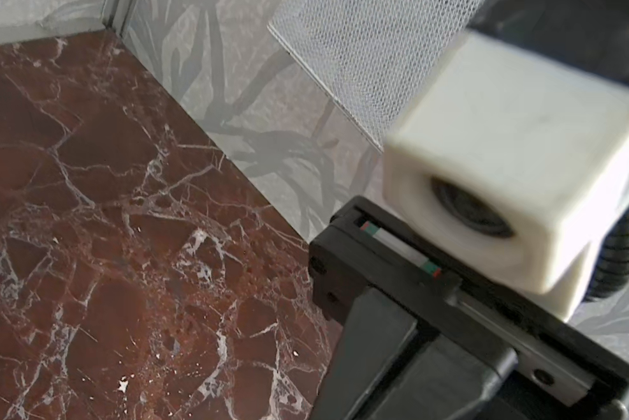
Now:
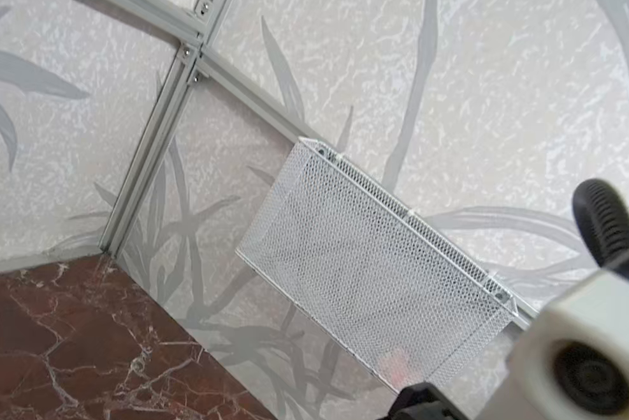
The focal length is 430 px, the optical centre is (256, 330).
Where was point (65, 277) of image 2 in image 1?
[66, 57]
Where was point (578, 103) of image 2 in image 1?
out of view
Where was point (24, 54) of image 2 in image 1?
out of view
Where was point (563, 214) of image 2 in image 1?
out of view
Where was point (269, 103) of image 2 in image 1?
out of view
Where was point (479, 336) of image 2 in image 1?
hidden
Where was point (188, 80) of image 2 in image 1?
out of view
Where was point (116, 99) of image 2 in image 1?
out of view
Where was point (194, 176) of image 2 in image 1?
out of view
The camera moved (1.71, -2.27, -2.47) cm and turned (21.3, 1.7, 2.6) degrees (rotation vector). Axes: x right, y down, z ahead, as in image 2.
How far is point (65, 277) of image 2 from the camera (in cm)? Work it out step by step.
Match in image 1: (66, 57)
Lens distortion: small, but non-square pixels can throw off triangulation
Depth by eye ≈ 69.6 cm
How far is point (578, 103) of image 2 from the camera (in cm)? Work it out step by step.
Match in image 1: out of view, so can't triangulate
Depth by eye ≈ 53.1 cm
